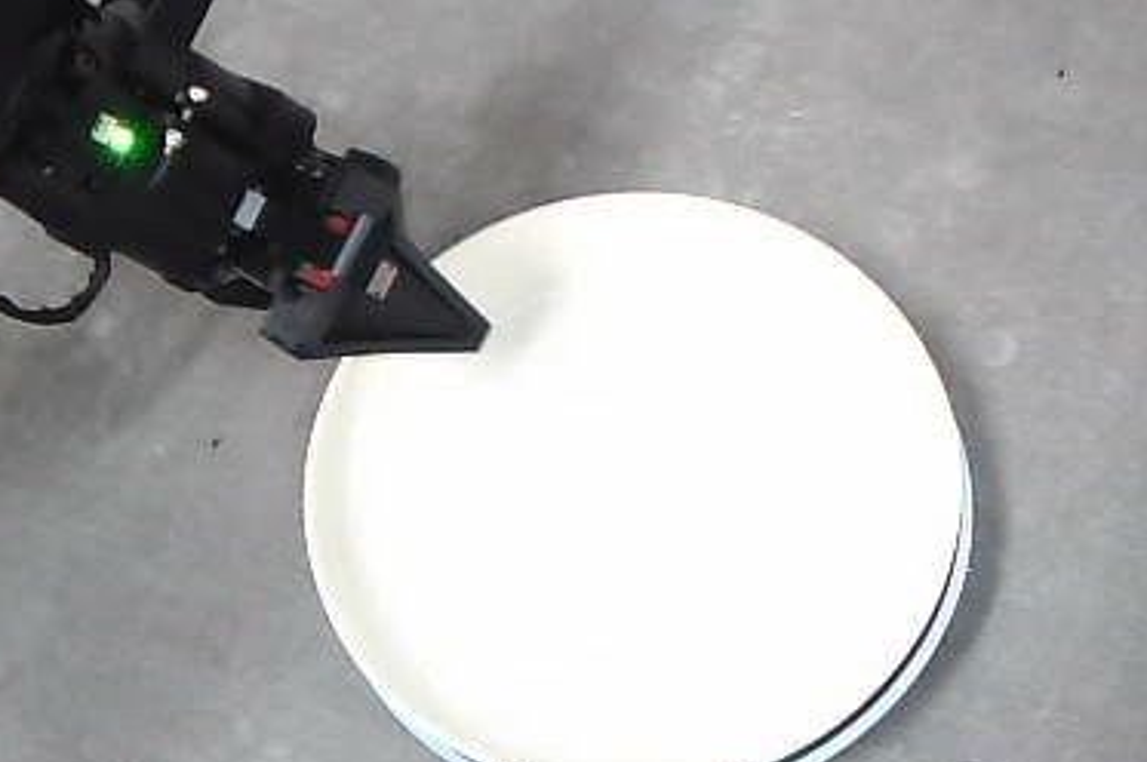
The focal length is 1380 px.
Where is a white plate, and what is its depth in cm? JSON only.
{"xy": [641, 551], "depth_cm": 44.8}
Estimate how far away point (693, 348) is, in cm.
48.0
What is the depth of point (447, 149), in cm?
55.8
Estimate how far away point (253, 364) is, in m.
0.516
